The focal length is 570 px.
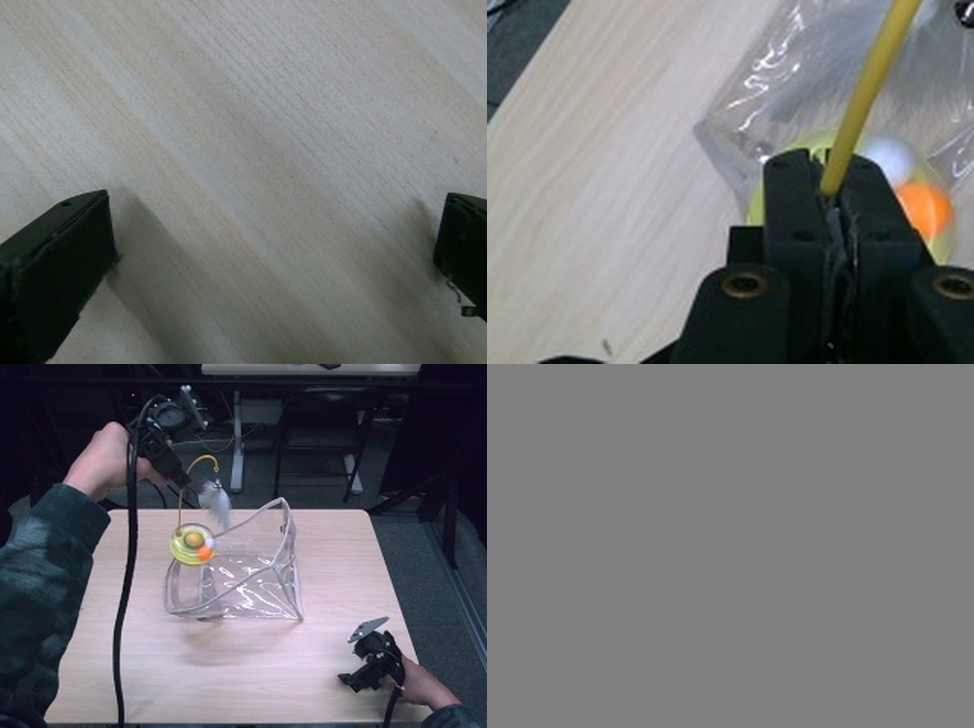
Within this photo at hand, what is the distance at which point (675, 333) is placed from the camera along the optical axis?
487mm

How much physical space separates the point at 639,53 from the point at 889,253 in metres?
0.459

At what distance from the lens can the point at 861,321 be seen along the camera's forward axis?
84 millimetres

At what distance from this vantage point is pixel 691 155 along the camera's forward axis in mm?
492

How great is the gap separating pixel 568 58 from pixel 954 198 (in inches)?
14.20

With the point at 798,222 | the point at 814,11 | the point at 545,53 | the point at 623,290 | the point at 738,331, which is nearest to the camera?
the point at 738,331

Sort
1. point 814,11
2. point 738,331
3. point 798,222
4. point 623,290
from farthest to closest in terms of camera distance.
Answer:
point 623,290, point 814,11, point 798,222, point 738,331

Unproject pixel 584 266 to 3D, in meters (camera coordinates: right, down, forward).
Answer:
(-0.128, 0.075, 0.512)

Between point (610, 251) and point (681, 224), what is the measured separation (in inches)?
2.71

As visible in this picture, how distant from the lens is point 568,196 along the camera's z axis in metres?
0.520

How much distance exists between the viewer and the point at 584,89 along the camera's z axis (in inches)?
20.57

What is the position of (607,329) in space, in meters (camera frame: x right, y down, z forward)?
(-0.106, 0.128, 0.504)

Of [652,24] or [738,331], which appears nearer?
[738,331]

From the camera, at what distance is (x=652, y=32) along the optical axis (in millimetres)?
509

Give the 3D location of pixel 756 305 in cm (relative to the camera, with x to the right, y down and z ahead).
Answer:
(0.3, 1.5, 7.1)

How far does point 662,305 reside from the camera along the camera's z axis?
19.35 inches

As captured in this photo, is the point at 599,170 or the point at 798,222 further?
the point at 599,170

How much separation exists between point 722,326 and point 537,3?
53.28 inches

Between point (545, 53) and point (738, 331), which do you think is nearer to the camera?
point (738, 331)

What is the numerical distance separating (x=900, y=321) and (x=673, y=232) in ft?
1.372

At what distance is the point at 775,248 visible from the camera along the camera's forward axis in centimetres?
8.6

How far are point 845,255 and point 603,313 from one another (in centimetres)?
44.6

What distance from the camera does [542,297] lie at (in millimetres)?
521
